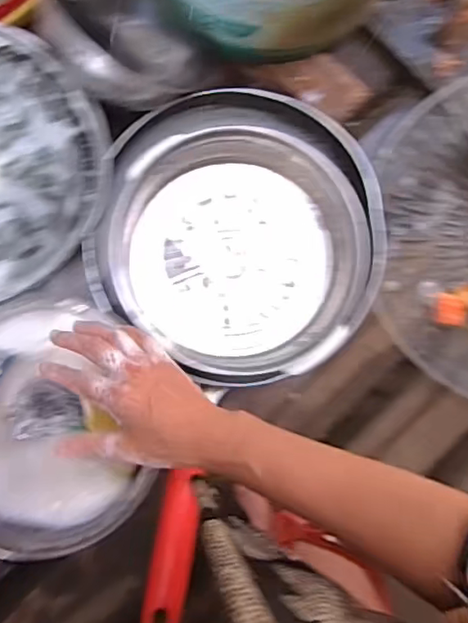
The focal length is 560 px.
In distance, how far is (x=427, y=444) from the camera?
618 millimetres

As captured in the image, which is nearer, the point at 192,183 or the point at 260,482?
the point at 260,482

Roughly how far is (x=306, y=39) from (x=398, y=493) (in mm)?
421

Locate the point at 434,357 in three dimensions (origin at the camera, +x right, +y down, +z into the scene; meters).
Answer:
(0.195, 0.042, 0.610)

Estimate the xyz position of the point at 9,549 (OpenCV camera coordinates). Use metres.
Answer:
(-0.197, 0.203, 0.488)

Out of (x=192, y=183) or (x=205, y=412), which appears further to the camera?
(x=192, y=183)

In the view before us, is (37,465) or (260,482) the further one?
(37,465)

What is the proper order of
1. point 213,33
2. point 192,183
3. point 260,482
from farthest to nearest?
point 192,183 > point 213,33 > point 260,482

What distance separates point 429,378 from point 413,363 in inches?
0.91

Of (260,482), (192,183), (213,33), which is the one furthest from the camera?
(192,183)

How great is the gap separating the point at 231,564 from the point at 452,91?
511 mm

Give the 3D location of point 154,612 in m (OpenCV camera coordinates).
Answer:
(-0.069, 0.242, 0.482)

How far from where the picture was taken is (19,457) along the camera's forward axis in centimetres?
52.3

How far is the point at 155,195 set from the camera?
580 millimetres

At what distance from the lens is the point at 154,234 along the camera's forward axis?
0.578 metres

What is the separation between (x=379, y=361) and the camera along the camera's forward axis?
604mm

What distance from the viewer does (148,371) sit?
0.432 meters

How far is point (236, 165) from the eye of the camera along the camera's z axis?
23.46 inches

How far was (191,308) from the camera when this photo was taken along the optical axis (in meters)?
0.581

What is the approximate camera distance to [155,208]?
579mm

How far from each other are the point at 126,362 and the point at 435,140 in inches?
15.48

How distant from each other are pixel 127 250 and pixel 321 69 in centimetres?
27.8

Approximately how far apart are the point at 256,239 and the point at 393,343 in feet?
0.563
